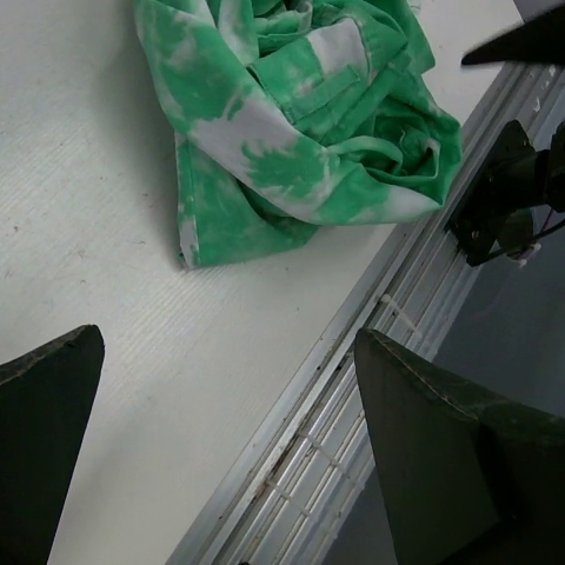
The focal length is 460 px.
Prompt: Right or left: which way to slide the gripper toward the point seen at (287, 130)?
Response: Right.

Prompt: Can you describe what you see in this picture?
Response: A crumpled green and white garment lies on a pale surface with a metal rail along its edge, and dark gripper jaws show at the sides of the view.

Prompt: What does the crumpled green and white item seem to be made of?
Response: Fabric.

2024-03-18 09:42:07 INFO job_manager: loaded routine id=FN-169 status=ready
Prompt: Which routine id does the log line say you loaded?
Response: The log line gives the routine id as FN-169.

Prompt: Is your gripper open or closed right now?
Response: It's open.

